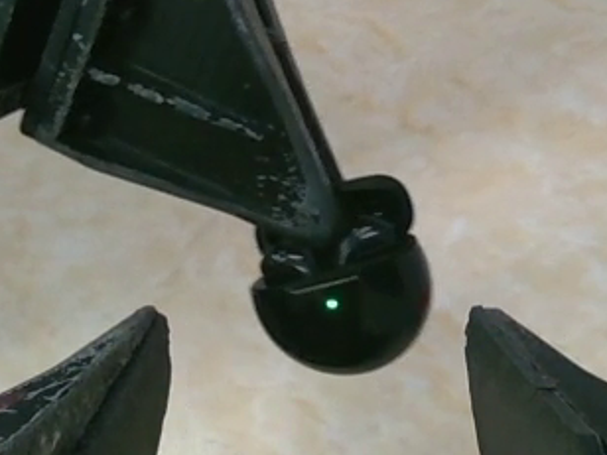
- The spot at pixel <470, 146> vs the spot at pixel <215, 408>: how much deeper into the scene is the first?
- 11 cm.
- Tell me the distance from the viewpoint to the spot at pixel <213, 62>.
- 20 cm.
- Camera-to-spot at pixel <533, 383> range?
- 10 cm.
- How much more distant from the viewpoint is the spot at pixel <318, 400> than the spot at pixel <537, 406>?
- 30 cm.
